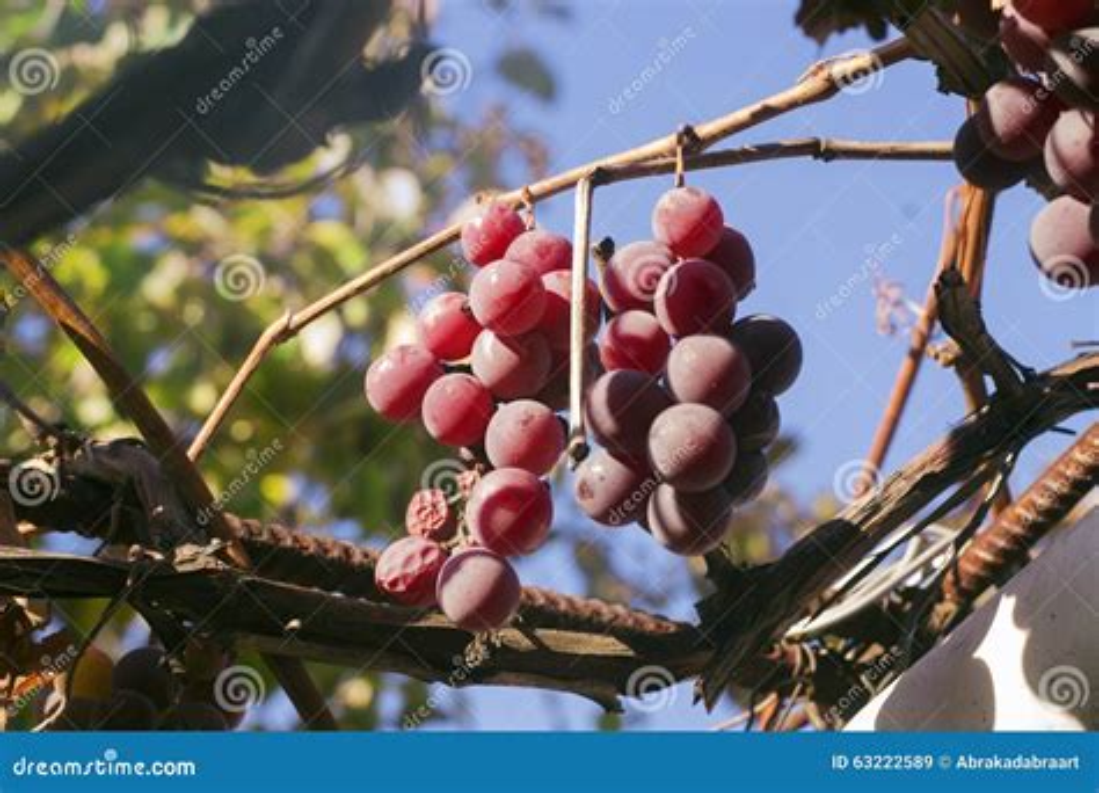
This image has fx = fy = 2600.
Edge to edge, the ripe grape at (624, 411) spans 2 cm.
